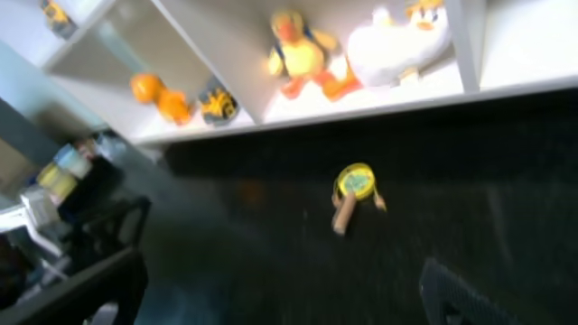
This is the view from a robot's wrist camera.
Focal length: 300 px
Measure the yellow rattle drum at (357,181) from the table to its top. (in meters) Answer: 0.019
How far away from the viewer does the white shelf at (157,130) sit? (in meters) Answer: 0.769
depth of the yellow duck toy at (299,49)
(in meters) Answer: 0.473
